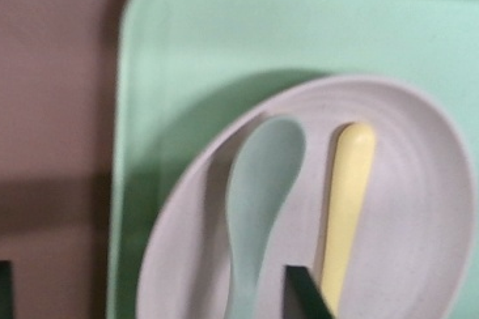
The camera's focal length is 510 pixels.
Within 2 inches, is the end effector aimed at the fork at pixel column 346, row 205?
nope
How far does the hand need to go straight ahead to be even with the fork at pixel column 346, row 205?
10.4 centimetres
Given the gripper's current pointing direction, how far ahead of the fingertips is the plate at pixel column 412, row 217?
12.7 centimetres
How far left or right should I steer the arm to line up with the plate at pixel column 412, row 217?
right by 14.5 centimetres
